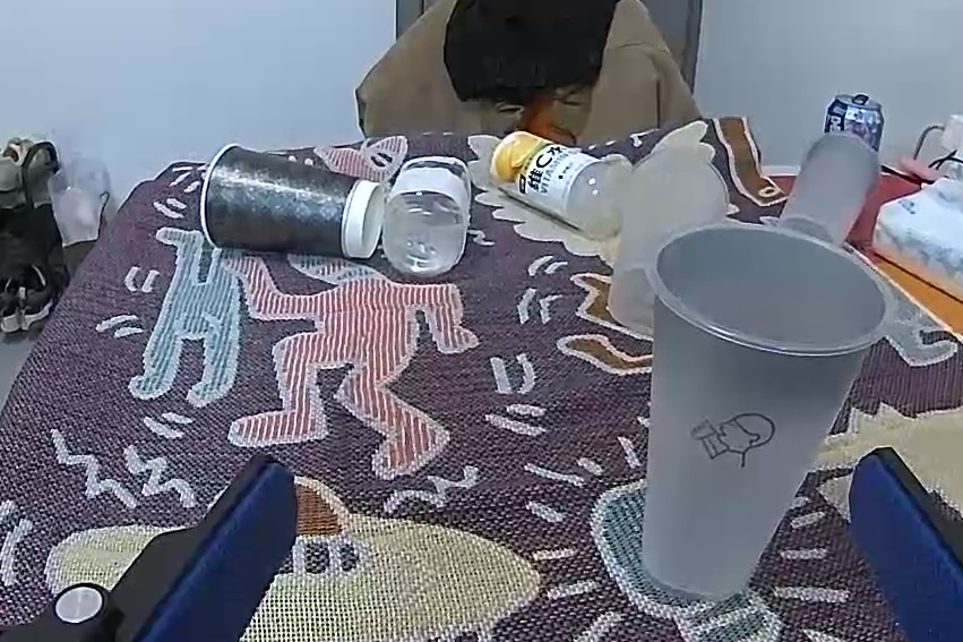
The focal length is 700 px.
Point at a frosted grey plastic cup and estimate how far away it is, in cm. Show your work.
Position in the image: (768, 317)
Endpoints: (650, 407), (837, 414)
Size in the image = √((837 − 650)² + (414 − 407)²) = 187 px
Physical size ≈ 6.5 cm
Depth = focal length × physical size ÷ size in the image = 700 × 6.5 ÷ 187 = 24.3 cm
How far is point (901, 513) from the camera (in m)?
0.094
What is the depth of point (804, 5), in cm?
151.9
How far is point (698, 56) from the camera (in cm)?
205.6
